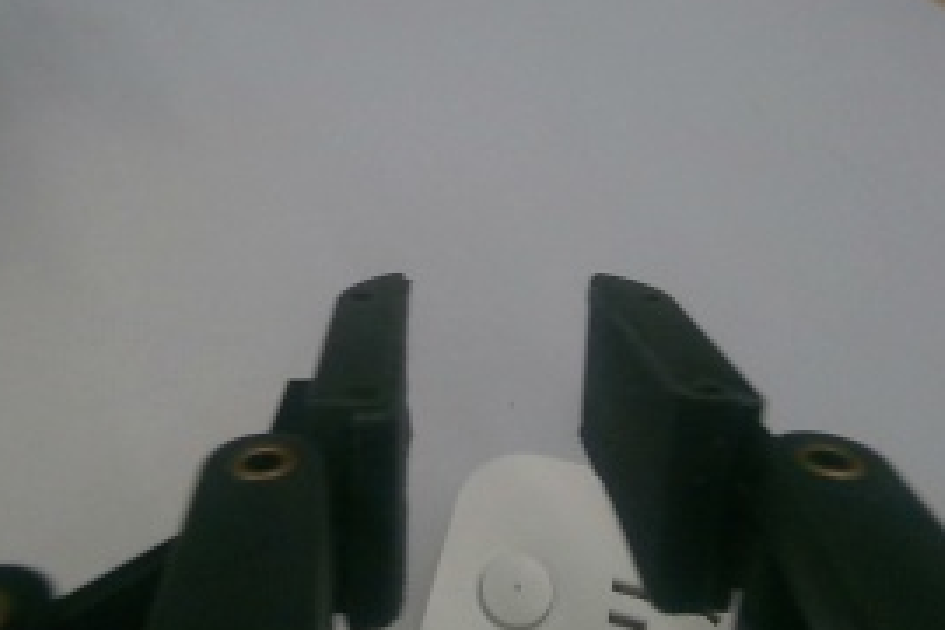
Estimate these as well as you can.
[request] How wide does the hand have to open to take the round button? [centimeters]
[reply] 1.4
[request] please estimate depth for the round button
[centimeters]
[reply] 15.1
